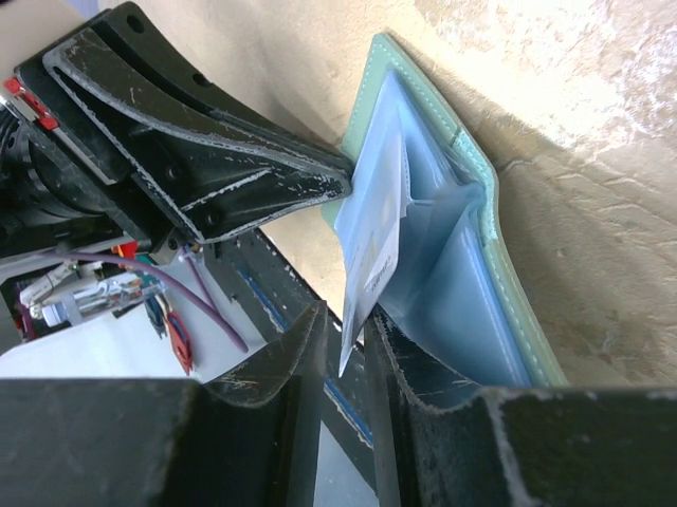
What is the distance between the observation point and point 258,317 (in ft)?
1.217

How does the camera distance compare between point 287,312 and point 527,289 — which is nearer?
point 527,289

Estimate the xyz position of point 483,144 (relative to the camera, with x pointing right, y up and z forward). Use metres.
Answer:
(0.045, 0.038, 0.137)

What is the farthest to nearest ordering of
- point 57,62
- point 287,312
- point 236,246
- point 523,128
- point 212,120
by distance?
point 236,246 > point 287,312 > point 212,120 > point 57,62 > point 523,128

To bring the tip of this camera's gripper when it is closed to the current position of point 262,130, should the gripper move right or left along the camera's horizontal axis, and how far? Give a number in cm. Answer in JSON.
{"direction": "left", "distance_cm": 3.5}

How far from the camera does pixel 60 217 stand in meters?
0.223

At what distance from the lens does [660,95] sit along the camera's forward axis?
0.313 feet

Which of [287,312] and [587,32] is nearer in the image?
[587,32]

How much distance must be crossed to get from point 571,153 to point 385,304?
7.1cm

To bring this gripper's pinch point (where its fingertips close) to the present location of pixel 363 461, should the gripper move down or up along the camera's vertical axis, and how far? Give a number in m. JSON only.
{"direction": "down", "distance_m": 0.124}

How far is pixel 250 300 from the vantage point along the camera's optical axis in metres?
0.376

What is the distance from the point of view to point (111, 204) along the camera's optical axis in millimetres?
183

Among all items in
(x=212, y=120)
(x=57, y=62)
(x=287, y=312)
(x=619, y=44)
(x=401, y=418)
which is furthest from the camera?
(x=287, y=312)

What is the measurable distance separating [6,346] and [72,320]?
67.3 centimetres

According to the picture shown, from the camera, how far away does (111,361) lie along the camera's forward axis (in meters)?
2.491

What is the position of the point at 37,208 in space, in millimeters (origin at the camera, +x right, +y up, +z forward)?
(-162, 27, 216)

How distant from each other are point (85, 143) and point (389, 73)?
0.120 meters

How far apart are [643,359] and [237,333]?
395 millimetres

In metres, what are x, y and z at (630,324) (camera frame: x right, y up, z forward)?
(0.082, -0.019, 0.119)

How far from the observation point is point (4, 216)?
0.225 metres

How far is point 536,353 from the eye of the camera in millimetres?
97

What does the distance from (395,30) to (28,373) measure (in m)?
2.958

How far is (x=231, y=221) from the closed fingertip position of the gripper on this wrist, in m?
0.089

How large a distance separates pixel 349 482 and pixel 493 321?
0.281 metres

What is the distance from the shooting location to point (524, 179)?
0.130m

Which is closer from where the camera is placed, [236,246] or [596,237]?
[596,237]

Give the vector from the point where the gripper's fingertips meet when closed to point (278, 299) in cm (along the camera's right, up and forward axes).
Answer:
(-5.3, -1.3, 18.1)
